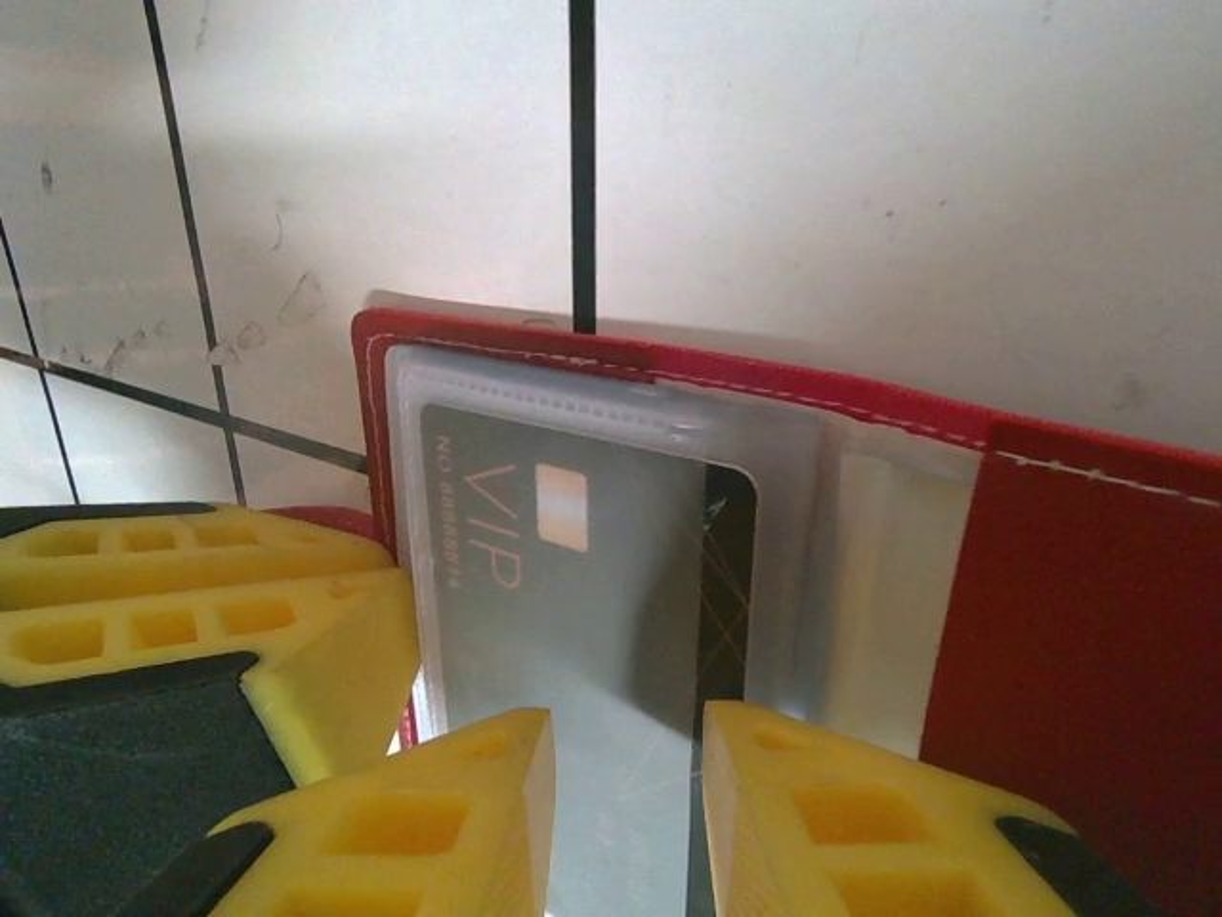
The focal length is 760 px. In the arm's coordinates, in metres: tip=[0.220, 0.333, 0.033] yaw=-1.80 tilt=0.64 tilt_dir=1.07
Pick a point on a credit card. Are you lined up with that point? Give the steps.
Credit card: pixel (571, 574)
Going straight down, the gripper lands at: (661, 712)
Gap right in the picture: about -0.013 m
Gap up in the picture: about 0.017 m
Picture right, in the arm's axes = (cos(yaw), sin(yaw)) = (cos(-1.80), sin(-1.80)) = (-0.227, -0.974)
Picture up, in the arm's axes = (-sin(yaw), cos(yaw)) = (0.974, -0.227)
Move = gap right * picture right + gap up * picture up = -0.013 * (-0.227, -0.974) + 0.017 * (0.974, -0.227) = (0.020, 0.009) m
Target = tip + move = (0.220, 0.333) + (0.020, 0.009) = (0.240, 0.342) m
Length of the move = sqrt(0.020^2 + 0.009^2) = 0.022 m
Lined up (within 0.02 m)? 0.022 >= 0.02, so no
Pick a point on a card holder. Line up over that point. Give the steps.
Card holder: pixel (1087, 612)
Going straight down, the gripper lands at: (661, 712)
Gap right in the picture: about 0.045 m
Gap up in the picture: about 0.025 m
Picture right, in the arm's axes = (cos(yaw), sin(yaw)) = (cos(-1.80), sin(-1.80)) = (-0.227, -0.974)
Picture up, in the arm's axes = (-sin(yaw), cos(yaw)) = (0.974, -0.227)
Move = gap right * picture right + gap up * picture up = 0.045 * (-0.227, -0.974) + 0.025 * (0.974, -0.227) = (0.014, -0.050) m
Target = tip + move = (0.220, 0.333) + (0.014, -0.050) = (0.234, 0.283) m
Length of the move = sqrt(0.014^2 + (-0.050)^2) = 0.052 m
Already lined up (within 0.02 m)? 0.052 >= 0.02, so no
